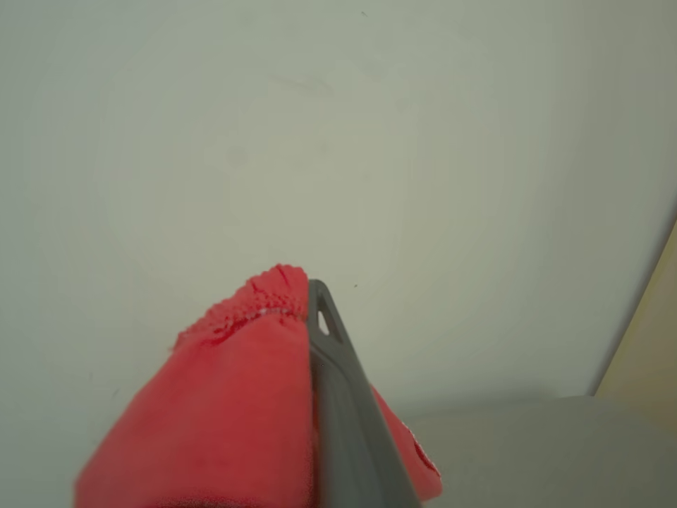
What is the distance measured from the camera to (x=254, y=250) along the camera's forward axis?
1.583 feet

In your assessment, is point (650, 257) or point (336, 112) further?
point (650, 257)

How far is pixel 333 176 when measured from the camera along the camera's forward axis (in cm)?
49.1

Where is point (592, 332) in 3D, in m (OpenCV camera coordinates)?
(0.571, 0.177, 0.776)

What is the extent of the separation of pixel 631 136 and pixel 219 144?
0.685m

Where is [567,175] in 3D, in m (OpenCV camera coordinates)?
(0.396, -0.136, 0.620)

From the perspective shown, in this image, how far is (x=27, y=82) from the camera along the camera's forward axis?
1.134 ft

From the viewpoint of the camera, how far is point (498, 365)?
2.370 feet

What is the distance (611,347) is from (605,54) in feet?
2.057

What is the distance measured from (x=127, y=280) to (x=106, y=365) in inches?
5.34

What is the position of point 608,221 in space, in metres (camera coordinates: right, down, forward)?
(0.515, -0.062, 0.677)

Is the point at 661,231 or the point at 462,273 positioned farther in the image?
the point at 661,231

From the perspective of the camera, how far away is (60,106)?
14.27 inches

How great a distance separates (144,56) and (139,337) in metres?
0.358

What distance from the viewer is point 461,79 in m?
0.512

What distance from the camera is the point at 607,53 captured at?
551 mm

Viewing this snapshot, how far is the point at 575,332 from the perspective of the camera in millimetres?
767

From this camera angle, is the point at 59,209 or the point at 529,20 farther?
the point at 529,20

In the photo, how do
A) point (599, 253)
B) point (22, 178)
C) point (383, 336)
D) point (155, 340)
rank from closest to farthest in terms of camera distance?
point (22, 178) < point (155, 340) < point (383, 336) < point (599, 253)

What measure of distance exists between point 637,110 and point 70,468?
110.4 centimetres

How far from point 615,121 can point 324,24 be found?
0.507 meters

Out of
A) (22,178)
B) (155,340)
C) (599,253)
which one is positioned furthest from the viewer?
(599,253)

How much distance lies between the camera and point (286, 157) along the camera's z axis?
1.520 feet
